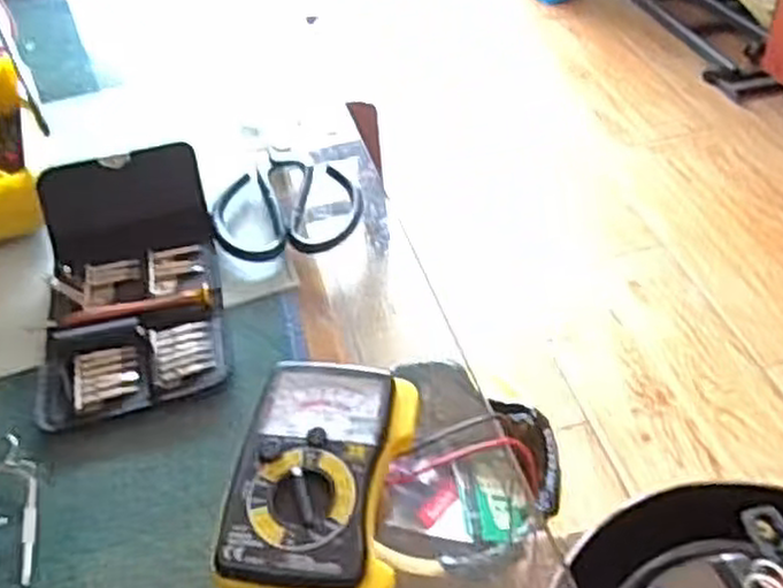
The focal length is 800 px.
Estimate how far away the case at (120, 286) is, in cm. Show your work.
Edges: (132, 151), (132, 412)
True size ~ 16.7 cm
Size in pixels = 412 - 151 = 261 px
Distance from the camera = focal length * true size / size in pixels = 800 * 16.7 / 261 = 51.2 cm
